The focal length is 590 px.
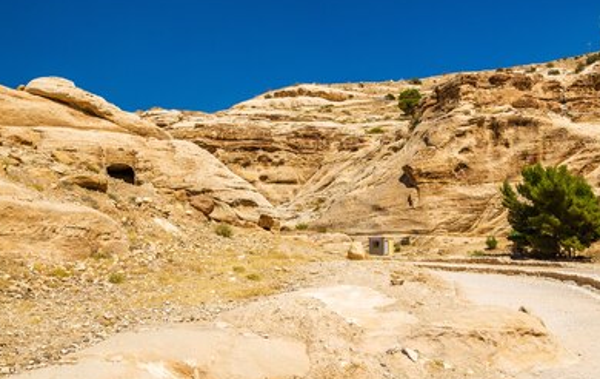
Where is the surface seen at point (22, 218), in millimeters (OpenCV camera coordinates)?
(-5063, 511, 10926)

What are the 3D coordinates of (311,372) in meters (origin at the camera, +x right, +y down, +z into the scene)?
(0.17, 2.63, 8.71)

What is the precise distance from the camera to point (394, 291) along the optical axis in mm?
13754

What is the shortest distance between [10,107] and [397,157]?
34267 mm

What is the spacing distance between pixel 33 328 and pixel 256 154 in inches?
2079

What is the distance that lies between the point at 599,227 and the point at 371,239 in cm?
1294

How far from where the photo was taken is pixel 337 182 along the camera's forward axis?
5299cm

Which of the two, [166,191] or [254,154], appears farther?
[254,154]

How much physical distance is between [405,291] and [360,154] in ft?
142

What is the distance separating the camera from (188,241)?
601 inches

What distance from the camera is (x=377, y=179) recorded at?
46.7 meters

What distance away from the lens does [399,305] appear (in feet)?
40.2

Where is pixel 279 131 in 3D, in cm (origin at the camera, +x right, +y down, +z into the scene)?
(-220, -616, 6275)

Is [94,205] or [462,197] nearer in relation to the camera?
[94,205]

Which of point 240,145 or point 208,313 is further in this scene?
point 240,145

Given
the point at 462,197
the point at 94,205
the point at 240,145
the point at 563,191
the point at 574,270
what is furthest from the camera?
the point at 240,145

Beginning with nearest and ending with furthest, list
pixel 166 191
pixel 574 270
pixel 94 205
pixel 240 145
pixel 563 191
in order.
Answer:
1. pixel 94 205
2. pixel 166 191
3. pixel 574 270
4. pixel 563 191
5. pixel 240 145

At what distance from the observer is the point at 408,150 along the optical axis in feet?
154

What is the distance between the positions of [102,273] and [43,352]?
3.51m

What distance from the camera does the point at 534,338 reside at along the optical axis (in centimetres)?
1035

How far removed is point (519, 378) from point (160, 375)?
5.37m

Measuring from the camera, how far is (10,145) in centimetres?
1546

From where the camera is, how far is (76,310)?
9550 millimetres
